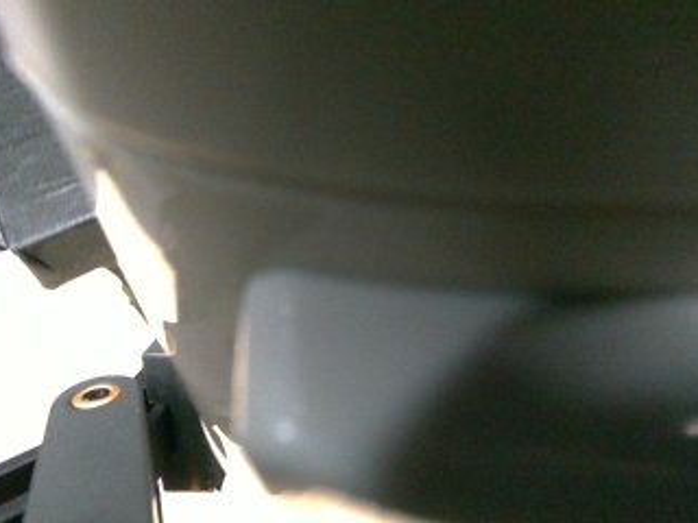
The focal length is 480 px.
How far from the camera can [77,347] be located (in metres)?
0.35

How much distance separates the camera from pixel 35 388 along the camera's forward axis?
1.097 feet

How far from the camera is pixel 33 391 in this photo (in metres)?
0.33

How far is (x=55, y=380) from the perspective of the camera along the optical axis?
1.105ft
